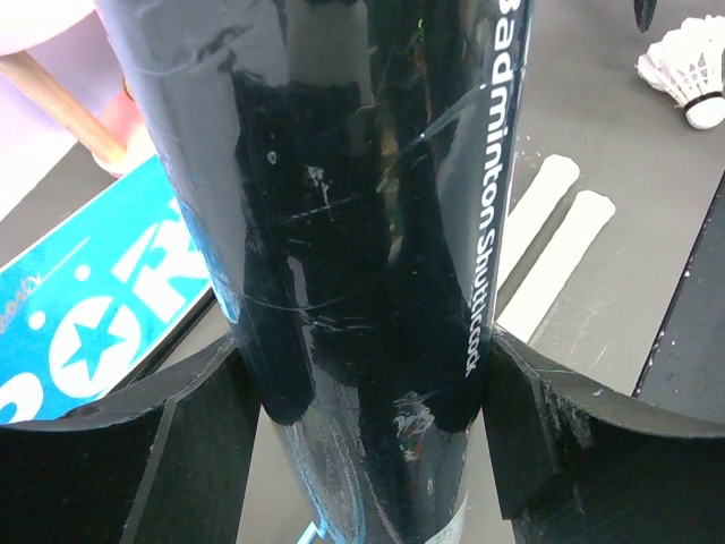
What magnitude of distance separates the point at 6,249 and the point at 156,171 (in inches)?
9.10

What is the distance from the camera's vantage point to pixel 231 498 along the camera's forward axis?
11.1cm

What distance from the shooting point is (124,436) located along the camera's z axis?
0.06m

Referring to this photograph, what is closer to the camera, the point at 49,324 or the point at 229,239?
the point at 229,239

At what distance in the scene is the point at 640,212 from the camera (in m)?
0.36

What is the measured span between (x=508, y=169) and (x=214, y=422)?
0.267 ft

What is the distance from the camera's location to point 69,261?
460 millimetres

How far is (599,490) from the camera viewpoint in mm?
67

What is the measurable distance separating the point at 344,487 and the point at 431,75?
11.0 cm

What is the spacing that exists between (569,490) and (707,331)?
305 mm

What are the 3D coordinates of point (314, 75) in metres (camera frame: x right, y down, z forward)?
(-0.007, -0.026, 0.058)

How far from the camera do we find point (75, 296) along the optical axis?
446 millimetres

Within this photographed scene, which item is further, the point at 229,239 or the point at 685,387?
the point at 685,387

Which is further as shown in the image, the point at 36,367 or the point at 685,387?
the point at 36,367

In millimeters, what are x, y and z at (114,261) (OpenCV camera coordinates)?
(-261, -12, 453)

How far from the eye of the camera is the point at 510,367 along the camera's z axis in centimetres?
10.9

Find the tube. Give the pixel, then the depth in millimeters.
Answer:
(340, 227), 71 millimeters

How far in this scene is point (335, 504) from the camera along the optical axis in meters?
0.13
